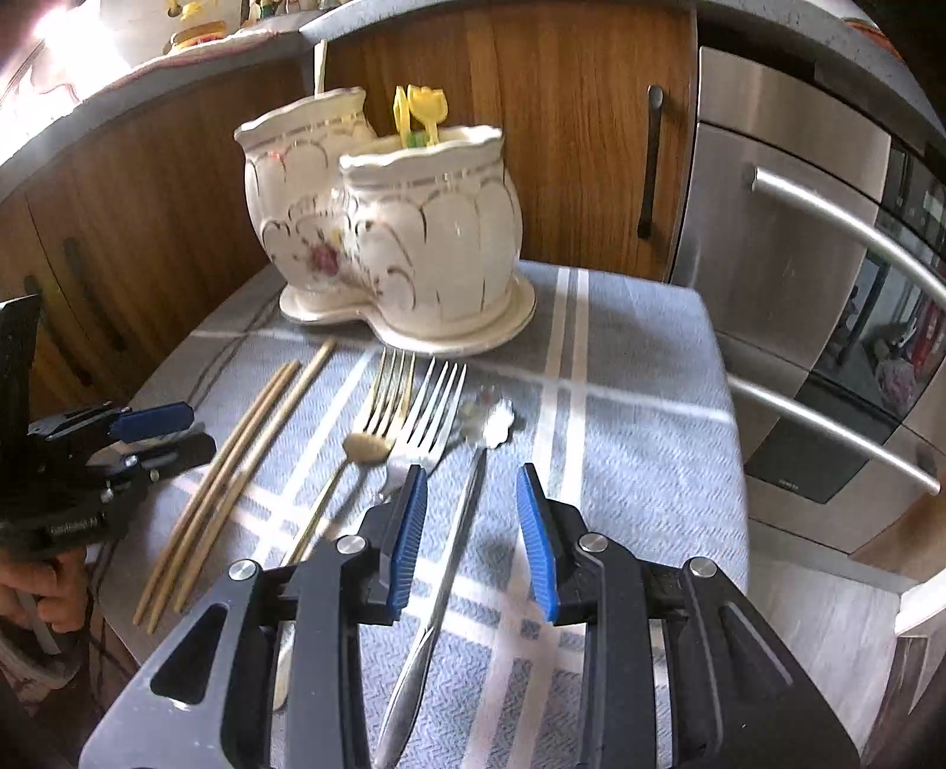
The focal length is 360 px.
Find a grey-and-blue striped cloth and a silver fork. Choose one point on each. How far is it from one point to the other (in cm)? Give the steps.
Grey-and-blue striped cloth: pixel (621, 414), depth ≈ 17.1 cm
Silver fork: pixel (438, 397), depth ≈ 18.9 cm
Gap in the image plane ≈ 9.3 cm
Depth gap = 18.9 - 17.1 = 1.8 cm
Straight-line distance = sqrt(gap in the image plane^2 + depth gap^2) = sqrt(9.3^2 + 1.8^2) = 9.5 cm
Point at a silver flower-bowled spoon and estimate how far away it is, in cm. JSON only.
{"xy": [491, 420], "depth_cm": 17.7}
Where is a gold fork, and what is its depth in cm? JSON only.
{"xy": [369, 449], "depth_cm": 17.0}
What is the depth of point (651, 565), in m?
0.07
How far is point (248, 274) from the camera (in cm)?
40.9
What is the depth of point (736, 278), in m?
0.28
